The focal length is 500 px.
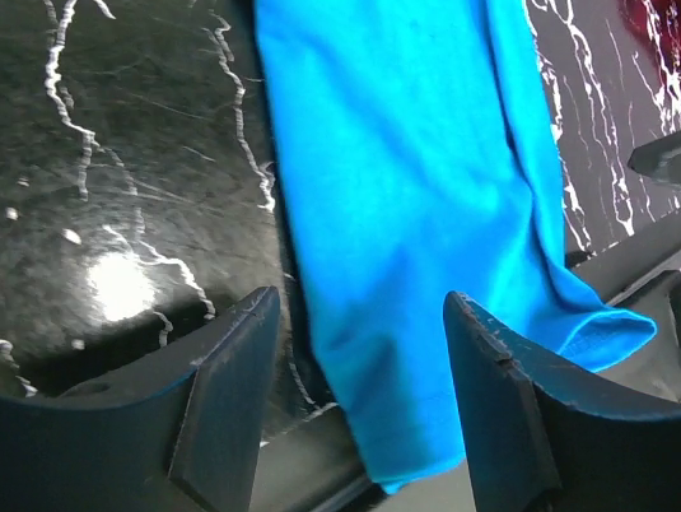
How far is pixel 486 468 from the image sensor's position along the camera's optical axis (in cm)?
10.4

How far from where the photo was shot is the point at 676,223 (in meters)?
0.374

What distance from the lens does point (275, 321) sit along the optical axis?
148 mm

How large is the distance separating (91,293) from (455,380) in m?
0.107

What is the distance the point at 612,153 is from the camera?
1.046ft

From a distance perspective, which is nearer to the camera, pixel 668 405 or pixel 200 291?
pixel 668 405

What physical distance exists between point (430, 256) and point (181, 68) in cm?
11.0

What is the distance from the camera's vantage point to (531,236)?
244mm

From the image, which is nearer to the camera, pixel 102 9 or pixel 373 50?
pixel 102 9

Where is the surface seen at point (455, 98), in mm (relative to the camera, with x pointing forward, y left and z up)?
(222, -52, 72)

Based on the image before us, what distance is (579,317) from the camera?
22.8 cm

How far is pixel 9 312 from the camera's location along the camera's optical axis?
13.4 centimetres

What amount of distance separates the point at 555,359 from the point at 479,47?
186 millimetres

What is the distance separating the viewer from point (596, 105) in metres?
0.312

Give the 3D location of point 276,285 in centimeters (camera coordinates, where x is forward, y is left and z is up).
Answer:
(17.6, 2.2, -1.0)

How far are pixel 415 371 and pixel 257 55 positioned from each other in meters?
0.124

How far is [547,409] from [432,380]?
0.302ft

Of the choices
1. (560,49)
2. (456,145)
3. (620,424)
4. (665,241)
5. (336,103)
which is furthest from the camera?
(665,241)

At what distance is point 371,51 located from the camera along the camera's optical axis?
0.198m

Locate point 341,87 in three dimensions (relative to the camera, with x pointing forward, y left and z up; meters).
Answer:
(0.188, -0.001, 0.065)

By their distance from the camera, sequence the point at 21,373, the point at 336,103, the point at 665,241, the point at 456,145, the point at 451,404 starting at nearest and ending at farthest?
the point at 21,373 < the point at 451,404 < the point at 336,103 < the point at 456,145 < the point at 665,241

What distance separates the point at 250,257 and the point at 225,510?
0.087 metres
